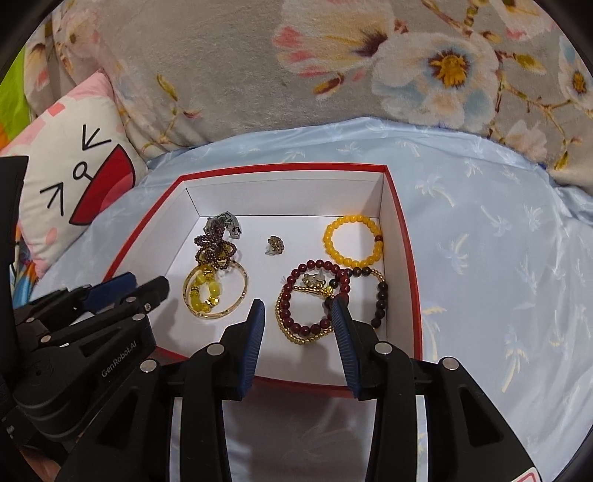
Q1. what is distance of pixel column 380, row 169 to the camera
In cm, please.
A1. roughly 20 cm

Q2. Find the distance between the red beads located at column 315, row 297 and the camera. In cm, please.
A2. roughly 19 cm

Q3. Tell me the distance from the camera to pixel column 423, row 271. In cm, please.
A3. roughly 19 cm

